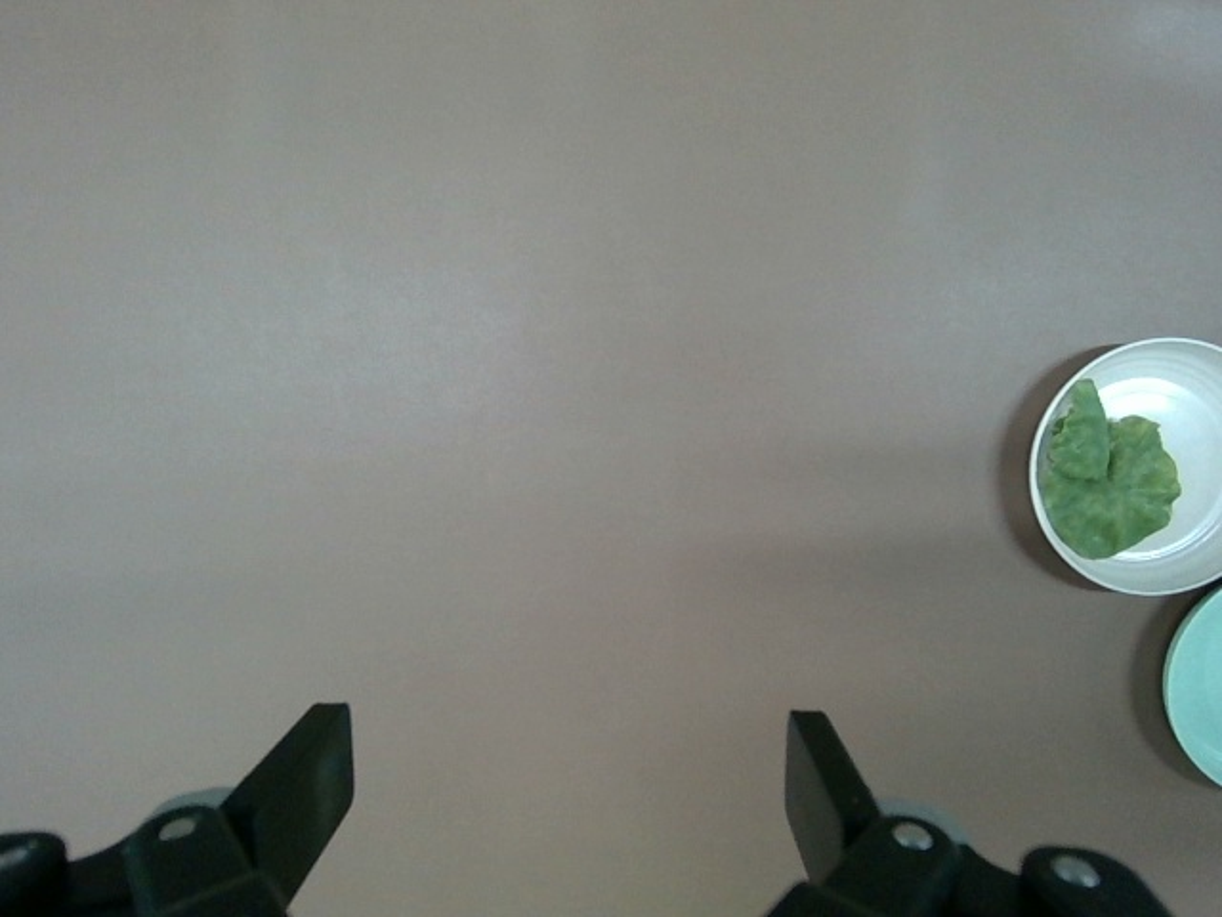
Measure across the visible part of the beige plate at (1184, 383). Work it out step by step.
Actual size ≈ 19.0 cm
Edge pixels: (1124, 346), (1124, 593)
Size in pixels = 593 - 346 = 247 px
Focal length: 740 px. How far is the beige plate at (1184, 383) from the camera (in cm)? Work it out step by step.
Depth = focal length * actual size / size in pixels = 740 * 19.0 / 247 = 56.9 cm
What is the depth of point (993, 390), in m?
0.58
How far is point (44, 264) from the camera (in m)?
0.58
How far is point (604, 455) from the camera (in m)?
0.59
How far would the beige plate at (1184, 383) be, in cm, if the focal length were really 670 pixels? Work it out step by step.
Depth = focal length * actual size / size in pixels = 670 * 19.0 / 247 = 51.5 cm
